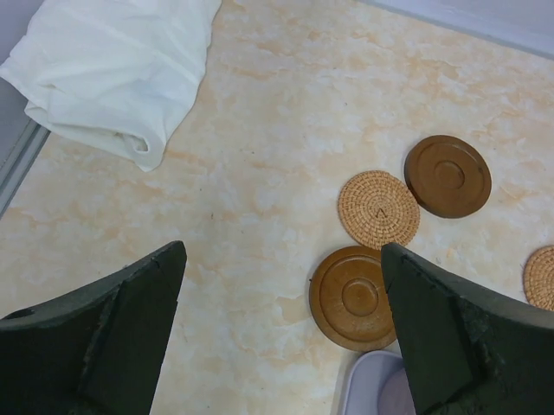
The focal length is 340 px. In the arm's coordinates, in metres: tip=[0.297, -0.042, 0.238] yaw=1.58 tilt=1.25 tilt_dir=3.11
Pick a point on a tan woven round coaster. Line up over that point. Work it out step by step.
Tan woven round coaster: at (539, 268)
Going straight down, the gripper lands at: (260, 303)
Offset right in the image ≈ 0.329 m
Offset up in the image ≈ 0.044 m
Image right, in the arm's axes = (cos(yaw), sin(yaw)) = (cos(1.58), sin(1.58)) = (-0.009, 1.000)
Image up, in the arm's axes = (-sin(yaw), cos(yaw)) = (-1.000, -0.009)
Move = offset right × image right + offset up × image up = 0.329 × (-0.009, 1.000) + 0.044 × (-1.000, -0.009) = (-0.047, 0.329) m
Goal = tip + move = (0.297, -0.042) + (-0.047, 0.329) = (0.250, 0.287) m
Length of the move = √((-0.047)² + 0.329²) = 0.332 m
Lined up before the move (within 0.02 m)? 0.332 ≥ 0.02, so no
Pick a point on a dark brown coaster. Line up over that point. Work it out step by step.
Dark brown coaster: at (447, 175)
Going straight down, the gripper lands at: (260, 303)
Offset right in the image ≈ 0.227 m
Offset up in the image ≈ 0.156 m
Image right, in the arm's axes = (cos(yaw), sin(yaw)) = (cos(1.58), sin(1.58)) = (-0.009, 1.000)
Image up, in the arm's axes = (-sin(yaw), cos(yaw)) = (-1.000, -0.009)
Move = offset right × image right + offset up × image up = 0.227 × (-0.009, 1.000) + 0.156 × (-1.000, -0.009) = (-0.158, 0.226) m
Goal = tip + move = (0.297, -0.042) + (-0.158, 0.226) = (0.139, 0.184) m
Length of the move = √((-0.158)² + 0.226²) = 0.276 m
Lined up before the move (within 0.02 m)? 0.276 ≥ 0.02, so no
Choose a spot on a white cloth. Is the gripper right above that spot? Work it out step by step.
White cloth: at (108, 71)
Going straight down, the gripper lands at: (260, 303)
Offset right in the image ≈ -0.189 m
Offset up in the image ≈ 0.258 m
Image right, in the arm's axes = (cos(yaw), sin(yaw)) = (cos(1.58), sin(1.58)) = (-0.009, 1.000)
Image up, in the arm's axes = (-sin(yaw), cos(yaw)) = (-1.000, -0.009)
Move = offset right × image right + offset up × image up = -0.189 × (-0.009, 1.000) + 0.258 × (-1.000, -0.009) = (-0.256, -0.191) m
Goal = tip + move = (0.297, -0.042) + (-0.256, -0.191) = (0.041, -0.233) m
Length of the move = √((-0.256)² + (-0.191)²) = 0.319 m
Lined up (within 0.02 m)? 0.319 ≥ 0.02, so no
